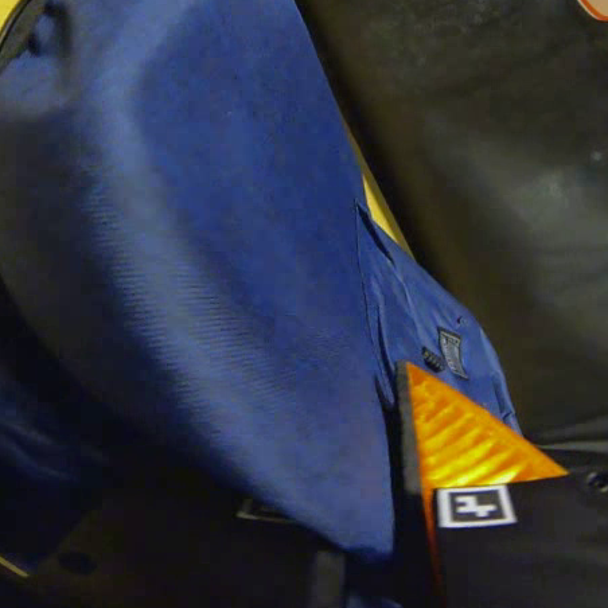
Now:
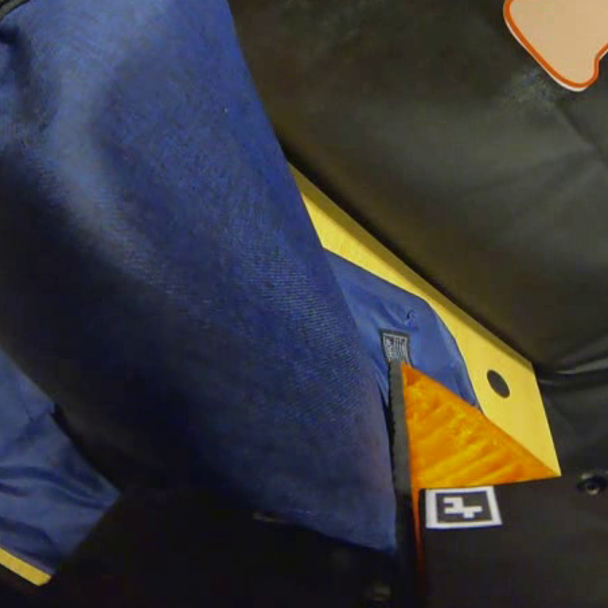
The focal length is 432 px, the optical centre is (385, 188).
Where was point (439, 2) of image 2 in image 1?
[583, 70]
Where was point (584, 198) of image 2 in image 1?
out of view
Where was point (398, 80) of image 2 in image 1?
[520, 127]
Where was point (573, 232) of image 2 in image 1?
[607, 314]
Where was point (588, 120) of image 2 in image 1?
out of view
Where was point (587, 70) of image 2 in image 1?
out of view
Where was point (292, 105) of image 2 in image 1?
[411, 117]
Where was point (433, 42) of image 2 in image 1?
[564, 103]
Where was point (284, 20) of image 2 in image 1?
[440, 37]
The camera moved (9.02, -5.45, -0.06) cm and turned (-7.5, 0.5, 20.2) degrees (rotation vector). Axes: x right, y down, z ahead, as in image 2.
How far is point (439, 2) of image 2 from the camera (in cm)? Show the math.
Same point in image 1: (583, 70)
Lens distortion: too large to triangulate
Depth by eye ≈ 41.9 cm
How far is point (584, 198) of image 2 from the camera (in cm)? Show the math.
Same point in image 1: out of view, so can't triangulate
Depth by eye ≈ 52.4 cm
